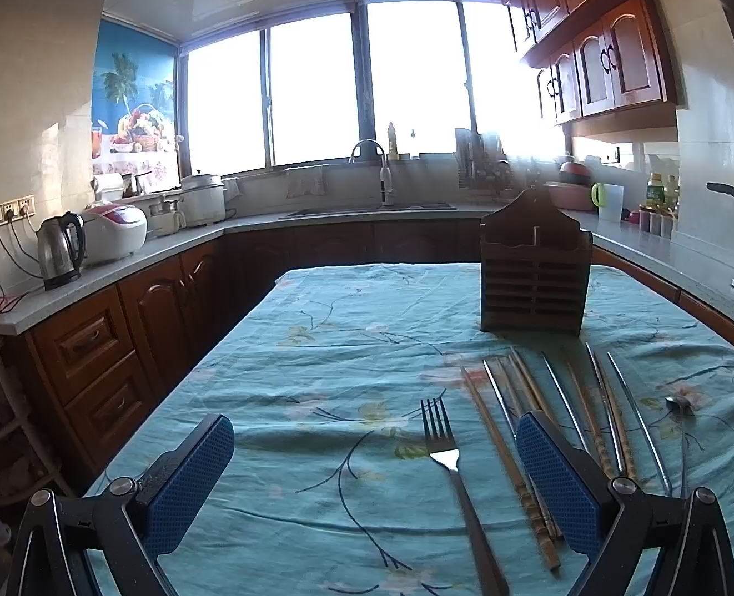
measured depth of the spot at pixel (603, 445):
204mm
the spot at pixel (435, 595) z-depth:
126mm
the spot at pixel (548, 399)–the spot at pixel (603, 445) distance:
78mm
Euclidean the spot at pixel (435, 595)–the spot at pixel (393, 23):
2510mm
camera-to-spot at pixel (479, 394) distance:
299mm
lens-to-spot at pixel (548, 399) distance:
277mm
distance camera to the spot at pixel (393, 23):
1697mm
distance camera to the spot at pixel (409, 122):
1901mm
